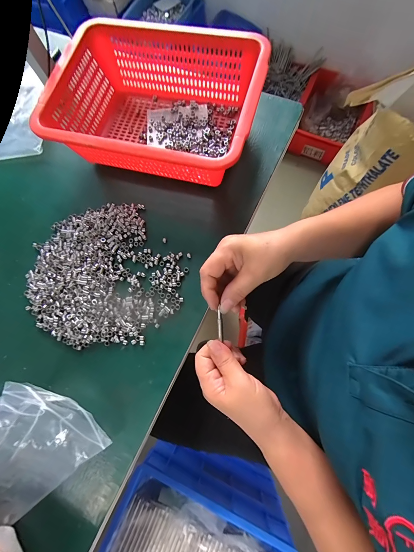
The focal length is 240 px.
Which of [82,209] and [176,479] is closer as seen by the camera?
[82,209]

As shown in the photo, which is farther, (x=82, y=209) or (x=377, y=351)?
(x=82, y=209)

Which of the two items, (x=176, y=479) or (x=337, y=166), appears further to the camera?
(x=337, y=166)

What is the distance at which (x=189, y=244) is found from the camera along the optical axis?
1.252ft

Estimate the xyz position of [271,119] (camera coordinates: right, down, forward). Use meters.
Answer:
(0.112, -0.272, 0.425)

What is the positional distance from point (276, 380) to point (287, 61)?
169.7 centimetres

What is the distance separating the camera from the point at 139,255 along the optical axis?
1.244 feet

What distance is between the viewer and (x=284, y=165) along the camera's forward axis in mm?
1283

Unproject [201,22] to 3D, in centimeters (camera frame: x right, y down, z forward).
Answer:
(-3.1, -138.2, 133.7)

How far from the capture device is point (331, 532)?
24.4 centimetres

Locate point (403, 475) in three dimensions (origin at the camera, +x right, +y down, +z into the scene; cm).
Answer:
(12.5, 12.7, 15.5)

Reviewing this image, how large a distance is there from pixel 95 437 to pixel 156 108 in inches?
21.03

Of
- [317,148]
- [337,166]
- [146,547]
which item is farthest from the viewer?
[317,148]

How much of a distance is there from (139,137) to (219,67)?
0.172 metres

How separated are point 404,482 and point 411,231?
0.195 m

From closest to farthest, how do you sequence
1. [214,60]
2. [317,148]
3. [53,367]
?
[53,367] < [214,60] < [317,148]

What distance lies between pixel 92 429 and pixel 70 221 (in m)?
0.310

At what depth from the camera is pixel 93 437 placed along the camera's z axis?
0.302 m

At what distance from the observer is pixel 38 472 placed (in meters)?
0.300

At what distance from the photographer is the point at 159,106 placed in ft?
1.492

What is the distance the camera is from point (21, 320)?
36.7 cm

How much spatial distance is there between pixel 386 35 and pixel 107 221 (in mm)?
922

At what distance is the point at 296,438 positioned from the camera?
10.78 inches
